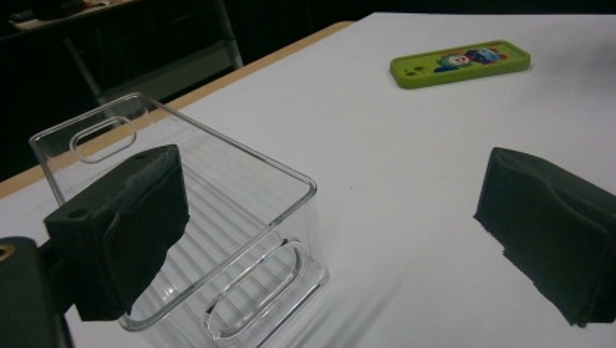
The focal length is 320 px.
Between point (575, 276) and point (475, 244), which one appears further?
point (475, 244)

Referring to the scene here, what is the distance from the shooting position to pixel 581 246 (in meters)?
0.060

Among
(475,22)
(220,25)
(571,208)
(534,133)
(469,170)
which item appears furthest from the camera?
(220,25)

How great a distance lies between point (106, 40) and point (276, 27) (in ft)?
4.330

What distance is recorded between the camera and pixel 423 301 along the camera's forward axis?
6.98 inches

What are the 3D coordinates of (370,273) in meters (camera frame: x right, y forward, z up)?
(0.039, 0.197, -0.061)

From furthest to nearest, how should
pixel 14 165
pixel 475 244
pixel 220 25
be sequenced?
pixel 220 25
pixel 14 165
pixel 475 244

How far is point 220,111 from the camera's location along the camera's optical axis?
42.2cm

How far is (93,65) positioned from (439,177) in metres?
1.746

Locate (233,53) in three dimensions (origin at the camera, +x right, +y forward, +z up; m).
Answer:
(-0.430, 1.844, 0.695)

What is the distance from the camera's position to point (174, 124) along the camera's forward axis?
277 millimetres

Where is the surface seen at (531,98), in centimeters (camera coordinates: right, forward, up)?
(22.8, 32.4, 7.8)

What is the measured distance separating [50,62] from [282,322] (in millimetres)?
1688

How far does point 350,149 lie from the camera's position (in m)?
0.304

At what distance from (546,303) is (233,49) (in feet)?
6.315

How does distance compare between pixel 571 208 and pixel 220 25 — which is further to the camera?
pixel 220 25

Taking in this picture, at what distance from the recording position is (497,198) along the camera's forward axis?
8.0 cm

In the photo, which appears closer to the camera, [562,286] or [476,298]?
[562,286]

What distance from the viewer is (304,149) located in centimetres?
31.7

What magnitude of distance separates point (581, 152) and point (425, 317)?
19.6 centimetres

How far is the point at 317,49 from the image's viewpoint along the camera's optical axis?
0.562 metres

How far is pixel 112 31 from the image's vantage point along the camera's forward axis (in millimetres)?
1542

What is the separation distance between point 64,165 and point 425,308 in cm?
31.7
